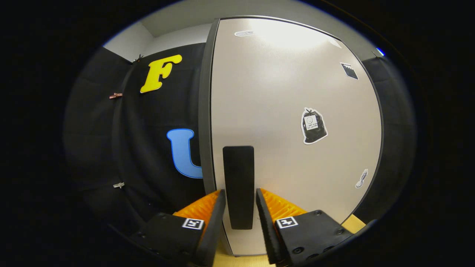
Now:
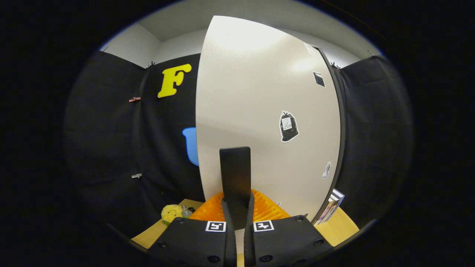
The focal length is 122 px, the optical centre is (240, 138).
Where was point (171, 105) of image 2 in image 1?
[156, 102]
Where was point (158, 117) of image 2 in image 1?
[140, 116]
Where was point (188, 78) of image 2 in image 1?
[177, 69]
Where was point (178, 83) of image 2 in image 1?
[164, 75]
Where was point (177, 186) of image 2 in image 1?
[165, 198]
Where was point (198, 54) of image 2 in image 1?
[193, 45]
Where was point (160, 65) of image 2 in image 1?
[147, 57]
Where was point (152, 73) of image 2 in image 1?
[138, 66]
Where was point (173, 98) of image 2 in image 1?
[158, 94]
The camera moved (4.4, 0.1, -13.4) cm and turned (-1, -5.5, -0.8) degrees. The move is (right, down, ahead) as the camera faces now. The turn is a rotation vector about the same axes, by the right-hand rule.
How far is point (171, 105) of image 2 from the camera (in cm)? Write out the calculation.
In image 1: (156, 102)
Lens distortion: too large to triangulate
Depth: about 72.8 cm
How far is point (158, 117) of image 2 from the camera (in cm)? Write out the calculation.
In image 1: (140, 116)
Lens distortion: too large to triangulate
Depth: about 71.5 cm
